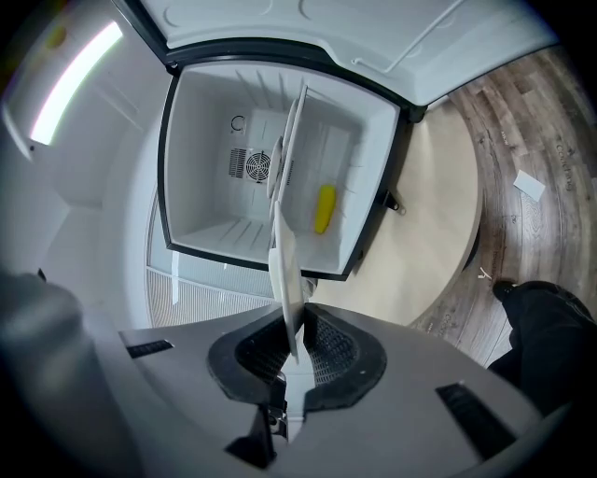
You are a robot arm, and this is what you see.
Hey, which is nearer the camera, the surface at x=409, y=250 or the surface at x=203, y=188? Reply in plain English.
Answer:
Looks like the surface at x=409, y=250.
What depth would a depth sensor at the camera report for the surface at x=270, y=311? No need to be exact. Reply in plain English.
Answer:
9 centimeters, roughly.
Is the surface at x=419, y=154 nearer to the camera than the surface at x=216, y=147, or the other way round? Reply in plain English.
Answer:
The surface at x=419, y=154, it seems.
Quick one: depth of the surface at x=333, y=204? No need to be exact. Reply in plain English.
Answer:
Around 42 centimeters.
